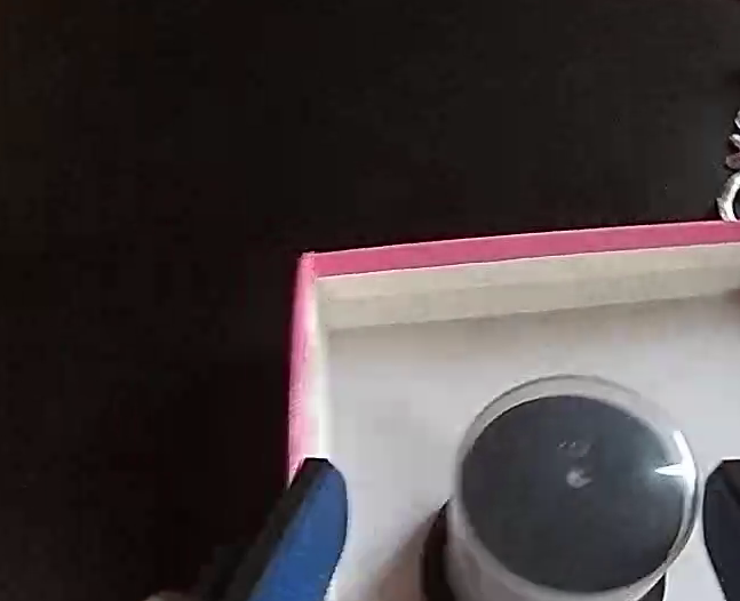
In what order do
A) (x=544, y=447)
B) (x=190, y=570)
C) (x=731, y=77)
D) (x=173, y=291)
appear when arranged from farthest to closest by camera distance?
1. (x=731, y=77)
2. (x=173, y=291)
3. (x=190, y=570)
4. (x=544, y=447)

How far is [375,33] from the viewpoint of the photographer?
11.90 inches

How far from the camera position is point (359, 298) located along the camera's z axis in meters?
0.195

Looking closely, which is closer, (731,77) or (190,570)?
(190,570)

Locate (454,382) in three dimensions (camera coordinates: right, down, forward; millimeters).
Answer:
(23, 22, 191)

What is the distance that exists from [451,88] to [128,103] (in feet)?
0.459

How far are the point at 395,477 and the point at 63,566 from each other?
3.84 inches

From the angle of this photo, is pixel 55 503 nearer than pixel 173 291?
Yes

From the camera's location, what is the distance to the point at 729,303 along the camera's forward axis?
195 millimetres

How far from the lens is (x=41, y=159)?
27.1 cm

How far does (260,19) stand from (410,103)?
101 mm

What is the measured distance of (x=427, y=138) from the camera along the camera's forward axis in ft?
0.846

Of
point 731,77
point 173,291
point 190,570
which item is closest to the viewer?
point 190,570

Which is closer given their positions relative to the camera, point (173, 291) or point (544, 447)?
point (544, 447)

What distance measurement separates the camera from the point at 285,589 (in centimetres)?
9.2

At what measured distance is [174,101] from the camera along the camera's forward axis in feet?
0.934

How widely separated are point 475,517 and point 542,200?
150 millimetres

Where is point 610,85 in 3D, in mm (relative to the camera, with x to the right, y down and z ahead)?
(98, -91, 271)

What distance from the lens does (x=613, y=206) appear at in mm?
231

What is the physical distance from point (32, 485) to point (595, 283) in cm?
17.6

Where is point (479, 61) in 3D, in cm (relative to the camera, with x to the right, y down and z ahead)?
(4.4, -10.2, 28.5)

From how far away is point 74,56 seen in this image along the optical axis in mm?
315

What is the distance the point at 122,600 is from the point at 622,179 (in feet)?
0.695
